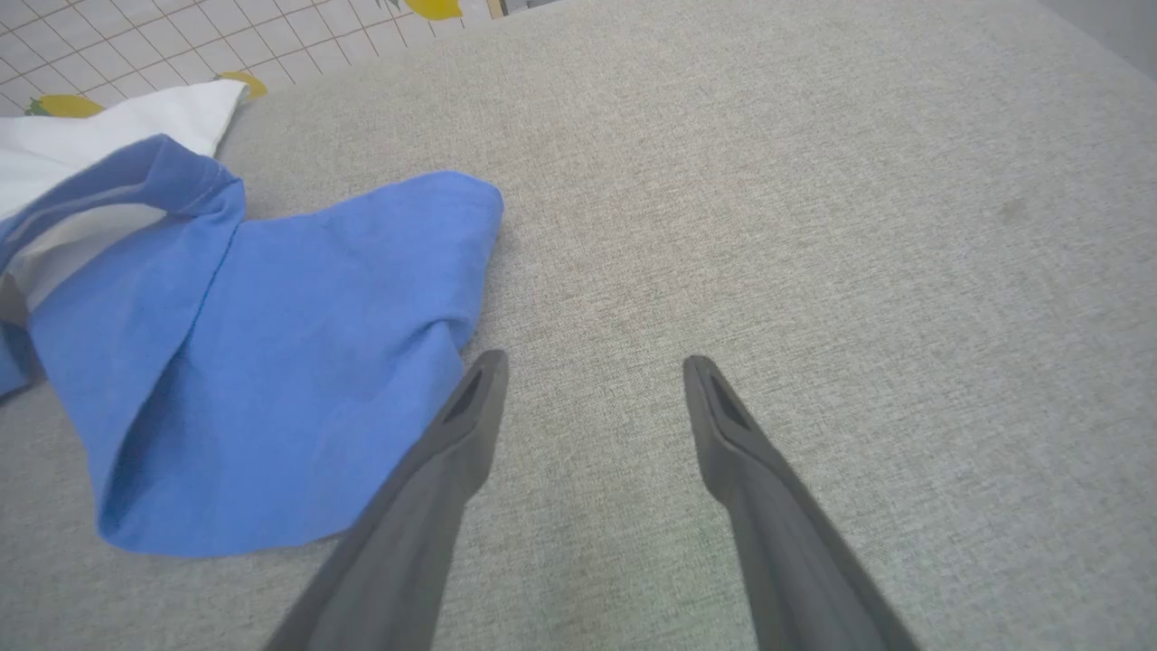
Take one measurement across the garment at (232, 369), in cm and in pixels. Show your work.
Physical span ≈ 13.0 cm
Edges: (210, 555), (251, 222)
Span in the image = √((251 − 210)² + (555 − 222)²) = 336 px
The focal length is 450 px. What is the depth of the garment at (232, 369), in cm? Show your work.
Depth = focal length × physical span / span in the image = 450 × 13.0 / 336 = 17.4 cm
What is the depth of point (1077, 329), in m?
0.15
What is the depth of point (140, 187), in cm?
16.5
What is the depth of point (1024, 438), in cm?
13.7
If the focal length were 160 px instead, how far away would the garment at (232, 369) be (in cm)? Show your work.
Depth = focal length × physical span / span in the image = 160 × 13.0 / 336 = 6.2 cm
